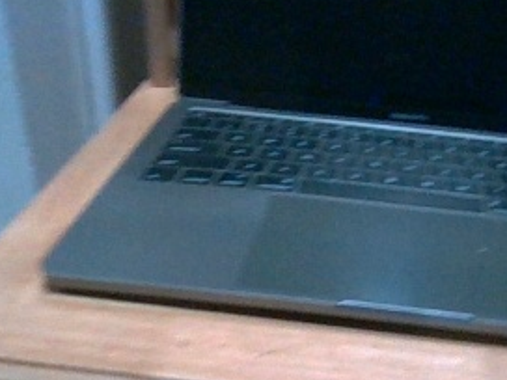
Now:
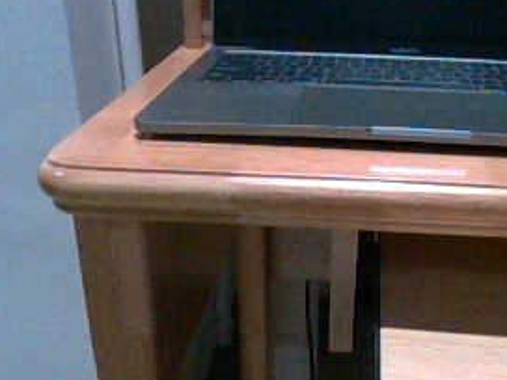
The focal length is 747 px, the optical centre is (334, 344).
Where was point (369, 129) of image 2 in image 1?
[337, 304]
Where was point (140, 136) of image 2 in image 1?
[48, 288]
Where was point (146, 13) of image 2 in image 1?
[117, 20]
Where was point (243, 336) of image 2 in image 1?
hidden
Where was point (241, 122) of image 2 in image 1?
[176, 280]
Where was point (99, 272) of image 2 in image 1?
out of view
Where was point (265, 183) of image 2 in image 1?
out of view
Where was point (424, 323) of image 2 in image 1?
out of view
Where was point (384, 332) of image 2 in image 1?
out of view
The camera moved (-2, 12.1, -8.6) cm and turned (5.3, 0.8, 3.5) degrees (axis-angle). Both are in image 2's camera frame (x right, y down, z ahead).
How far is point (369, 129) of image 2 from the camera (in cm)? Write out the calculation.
Same point in image 1: (337, 304)
Lens distortion: small
Without the rotation = (337, 304) rotated by (-5.3, -0.8, -3.5) degrees = (326, 373)
Disparity in y = 373 − 129 = 244 px
Pixels from centre = 373 − 344 = 29 px
Depth = (focal length × move down − pixels from centre × move ahead) ÷ disparity = (747 × 12.1 − 29 × (-8.6)) ÷ 244 = (9038.7 − (-249.4)) ÷ 244 = 9288.1 ÷ 244 = 38.1 cm
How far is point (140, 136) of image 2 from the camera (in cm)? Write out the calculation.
Same point in image 1: (48, 288)
Lens distortion: small
Without the rotation = (48, 288) rotated by (-5.3, -0.8, -3.5) degrees = (36, 375)
Disparity in y = 375 − 136 = 239 px
Pixels from centre = 375 − 344 = 31 px
Depth = (focal length × move down − pixels from centre × move ahead) ÷ disparity = (747 × 12.1 − 31 × (-8.6)) ÷ 239 = (9038.7 − (-266.6)) ÷ 239 = 9305.3 ÷ 239 = 38.9 cm
